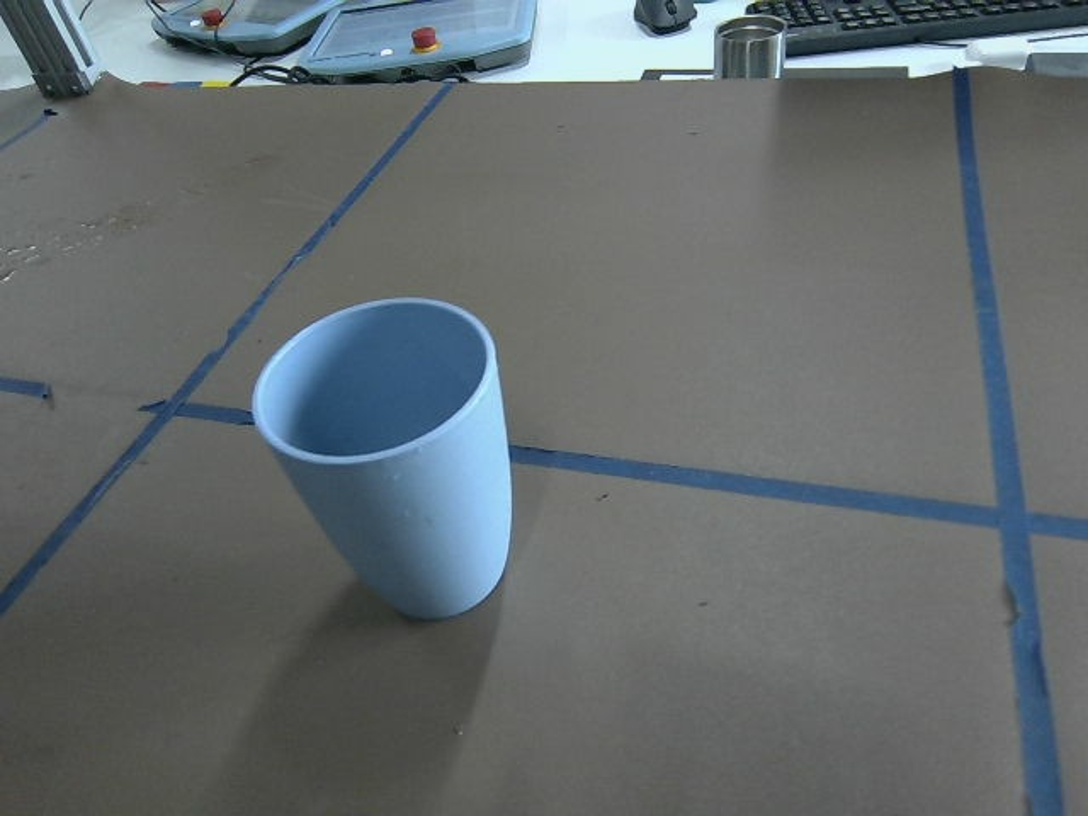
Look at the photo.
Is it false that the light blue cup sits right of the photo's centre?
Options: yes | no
yes
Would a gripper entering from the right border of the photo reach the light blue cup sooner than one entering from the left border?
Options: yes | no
no
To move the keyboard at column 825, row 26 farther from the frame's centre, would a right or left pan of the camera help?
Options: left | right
left
